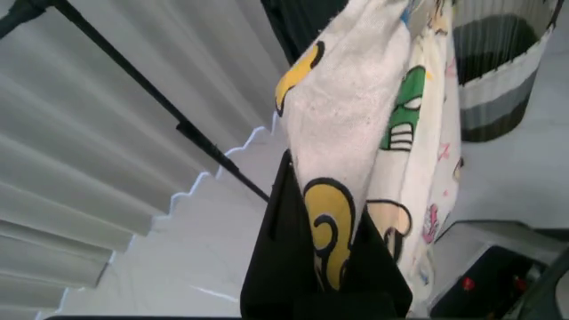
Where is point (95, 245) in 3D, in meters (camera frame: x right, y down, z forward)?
(-1.002, 0.449, 1.524)

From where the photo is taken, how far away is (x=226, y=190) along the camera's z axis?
1581 mm

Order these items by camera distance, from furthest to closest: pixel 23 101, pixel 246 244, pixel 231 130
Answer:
pixel 231 130 > pixel 246 244 > pixel 23 101

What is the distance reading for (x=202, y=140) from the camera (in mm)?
841

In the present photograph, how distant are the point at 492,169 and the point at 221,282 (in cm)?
121.8

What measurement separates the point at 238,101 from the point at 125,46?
22.37 inches

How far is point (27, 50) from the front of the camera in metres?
0.950

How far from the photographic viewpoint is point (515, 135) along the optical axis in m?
1.109

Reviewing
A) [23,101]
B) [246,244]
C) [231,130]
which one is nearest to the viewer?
[23,101]

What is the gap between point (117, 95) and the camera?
118.4 centimetres

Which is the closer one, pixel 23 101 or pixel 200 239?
pixel 23 101

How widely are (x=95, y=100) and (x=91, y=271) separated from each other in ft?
3.323

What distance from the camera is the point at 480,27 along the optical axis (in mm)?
1113

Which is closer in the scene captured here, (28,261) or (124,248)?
(28,261)

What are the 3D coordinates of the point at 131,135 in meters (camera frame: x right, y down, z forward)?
(-0.698, -0.121, 1.318)

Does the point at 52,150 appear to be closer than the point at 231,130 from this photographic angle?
Yes

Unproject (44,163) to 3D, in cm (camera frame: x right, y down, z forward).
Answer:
(-98.0, 0.5, 117.0)

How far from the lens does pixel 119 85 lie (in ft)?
3.846

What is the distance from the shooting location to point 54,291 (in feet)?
5.205

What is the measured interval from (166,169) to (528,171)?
1.587 metres

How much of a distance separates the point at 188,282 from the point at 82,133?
822mm

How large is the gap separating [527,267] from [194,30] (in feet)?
4.437

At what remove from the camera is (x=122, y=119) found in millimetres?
1254
